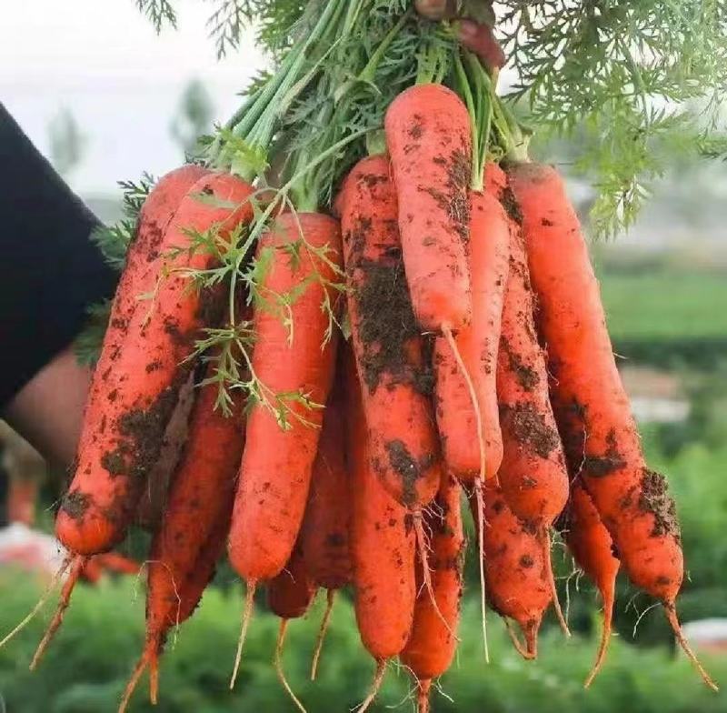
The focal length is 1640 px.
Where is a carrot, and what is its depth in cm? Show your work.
Location: (596, 393)
Edge pixels: (523, 164), (709, 684)
Apparent size = sqrt((709 - 523)^2 + (684 - 164)^2) = 552 px
Physical size: about 24.0 cm
Distance = focal length * physical size / apparent size = 1640 * 24.0 / 552 = 71.3 cm
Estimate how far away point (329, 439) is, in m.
0.717
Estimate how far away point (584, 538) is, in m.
0.745
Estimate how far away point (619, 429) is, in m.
0.710
